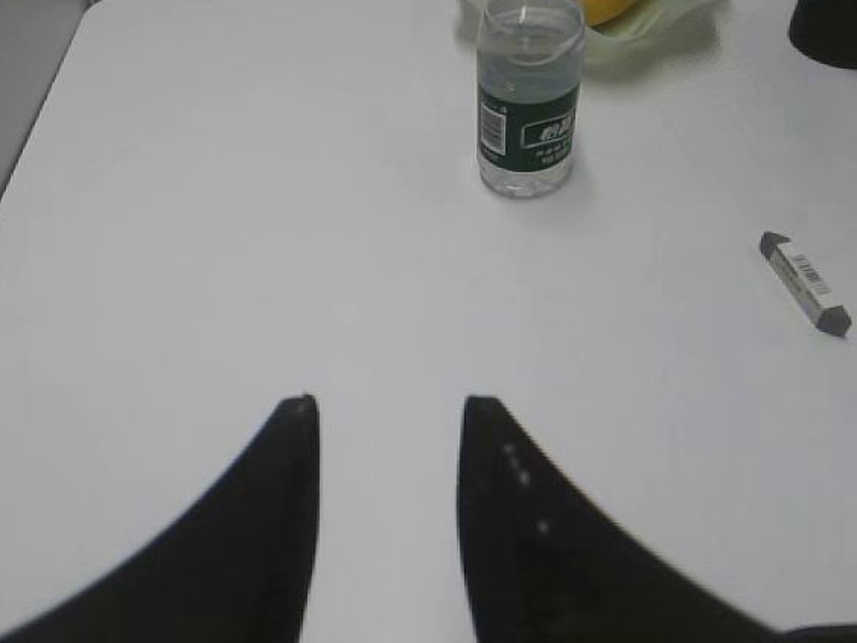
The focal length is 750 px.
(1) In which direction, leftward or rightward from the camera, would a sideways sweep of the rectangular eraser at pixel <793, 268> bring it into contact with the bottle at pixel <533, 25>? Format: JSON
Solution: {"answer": "leftward"}
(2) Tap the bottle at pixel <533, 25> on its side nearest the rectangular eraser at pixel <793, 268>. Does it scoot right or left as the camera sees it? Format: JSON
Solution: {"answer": "left"}
